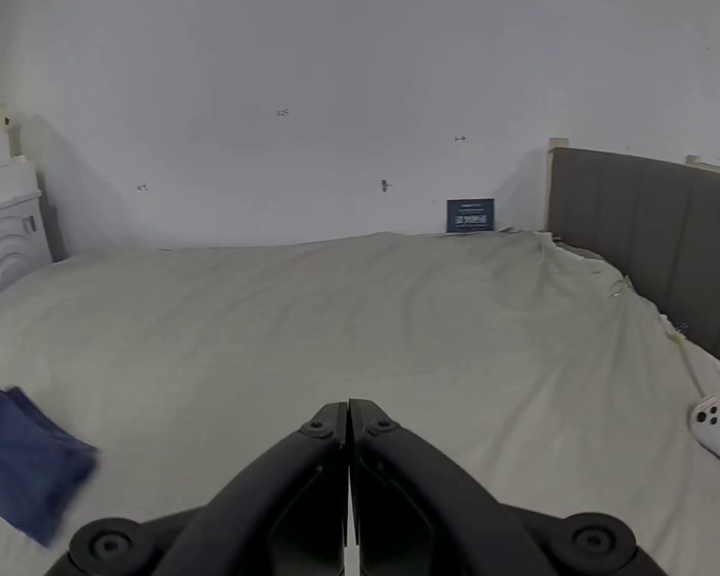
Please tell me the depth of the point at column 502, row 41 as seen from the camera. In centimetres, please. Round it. Maybe 90 cm.
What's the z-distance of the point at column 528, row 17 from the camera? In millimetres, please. I'd say 847 mm.
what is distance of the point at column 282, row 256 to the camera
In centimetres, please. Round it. The point at column 282, row 256 sits about 102 cm away.
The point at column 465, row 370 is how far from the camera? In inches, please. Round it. Somewhere near 19 in.
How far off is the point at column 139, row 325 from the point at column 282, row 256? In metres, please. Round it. I'd say 0.49 m.
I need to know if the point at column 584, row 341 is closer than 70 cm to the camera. Yes
